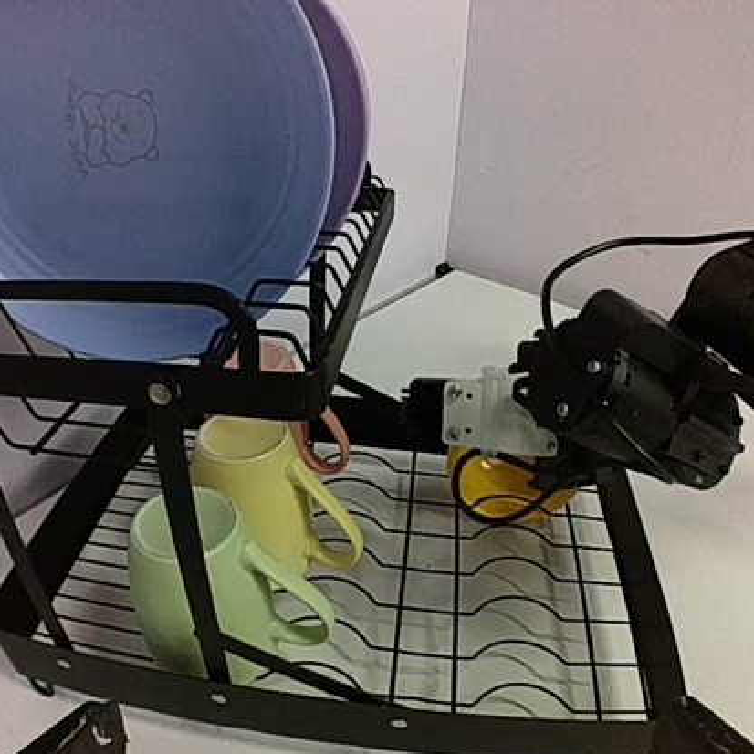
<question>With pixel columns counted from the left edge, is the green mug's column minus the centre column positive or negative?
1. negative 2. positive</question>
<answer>1</answer>
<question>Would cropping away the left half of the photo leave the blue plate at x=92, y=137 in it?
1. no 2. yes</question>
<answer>1</answer>
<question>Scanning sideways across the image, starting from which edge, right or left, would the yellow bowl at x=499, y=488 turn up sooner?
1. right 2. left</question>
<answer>1</answer>
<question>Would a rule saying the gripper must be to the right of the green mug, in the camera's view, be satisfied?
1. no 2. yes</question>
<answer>2</answer>
